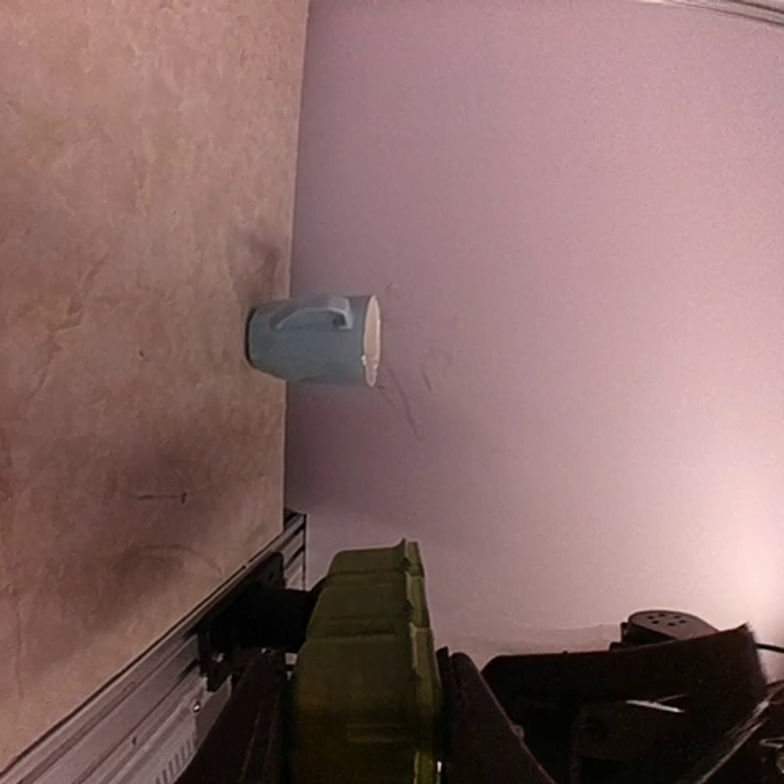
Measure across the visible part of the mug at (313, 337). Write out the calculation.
Actual size ≈ 7.7 cm
Endpoints: (312, 380), (315, 294)
Size in the image = √((315 − 312)² + (380 − 294)²) = 86 px
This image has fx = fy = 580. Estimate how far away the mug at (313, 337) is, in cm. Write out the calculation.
Depth = focal length × actual size / size in the image = 580 × 7.7 / 86 = 51.9 cm
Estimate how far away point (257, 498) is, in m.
0.567
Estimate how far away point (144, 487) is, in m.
0.354
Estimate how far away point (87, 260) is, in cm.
28.2
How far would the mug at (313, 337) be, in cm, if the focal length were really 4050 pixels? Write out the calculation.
Depth = focal length × actual size / size in the image = 4050 × 7.7 / 86 = 362.6 cm
